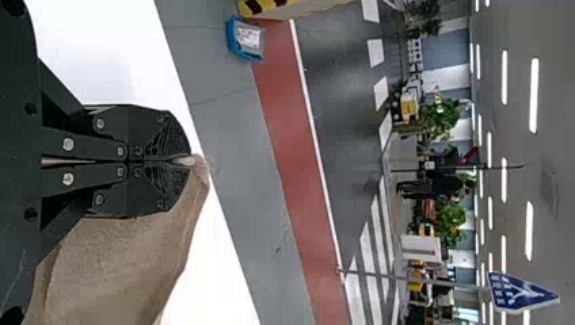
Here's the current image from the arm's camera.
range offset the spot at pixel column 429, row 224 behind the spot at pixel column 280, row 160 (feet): 21.8
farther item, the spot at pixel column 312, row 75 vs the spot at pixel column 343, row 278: spot at pixel column 343, row 278
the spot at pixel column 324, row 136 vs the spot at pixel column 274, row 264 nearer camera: spot at pixel column 274, row 264
